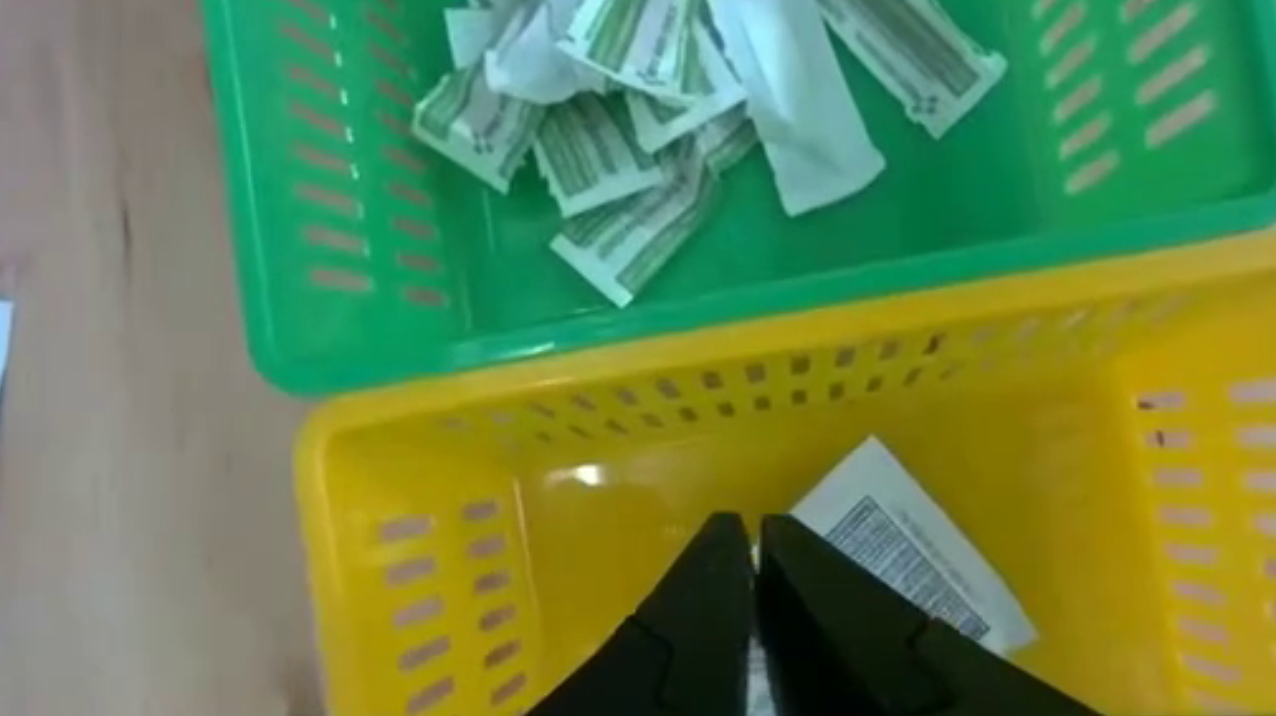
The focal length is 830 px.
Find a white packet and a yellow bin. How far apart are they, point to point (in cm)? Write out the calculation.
White packet: pixel (598, 168), depth ~ 16.3 cm
Yellow bin: pixel (1138, 408), depth ~ 15.7 cm
Difference across the image ~ 11.4 cm
Depth difference = 16.3 - 15.7 = 0.6 cm
Total distance = sqrt(difference across the image**2 + depth difference**2) = sqrt(11.4**2 + 0.6**2) = 11.4 cm
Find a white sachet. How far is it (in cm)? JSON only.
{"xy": [824, 155], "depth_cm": 16.5}
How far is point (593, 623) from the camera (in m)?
0.172
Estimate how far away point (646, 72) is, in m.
0.155
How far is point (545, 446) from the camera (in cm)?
15.8
